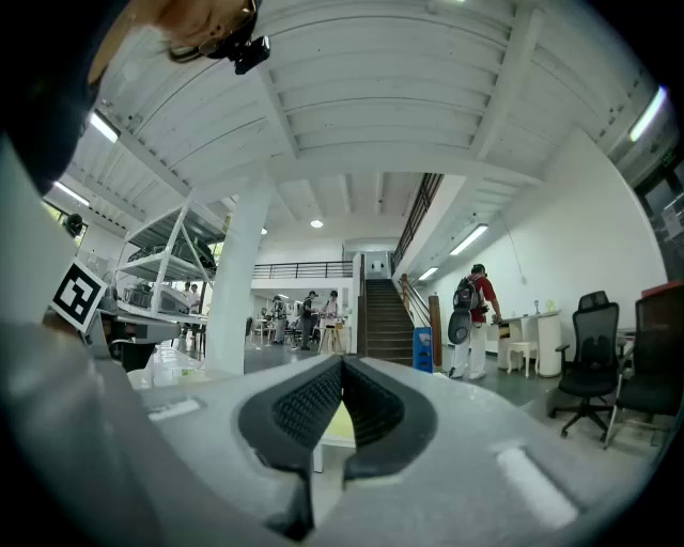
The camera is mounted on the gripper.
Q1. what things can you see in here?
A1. there's a staircase, some office chairs, metal shelves, a white pillar and several people, with gripper jaws up front.

Q2. The point at (233, 145) is how far from the camera?
A2. Depth: 1.35 m.

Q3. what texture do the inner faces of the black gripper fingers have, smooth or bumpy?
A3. bumpy

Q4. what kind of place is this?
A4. a big indoor workspace

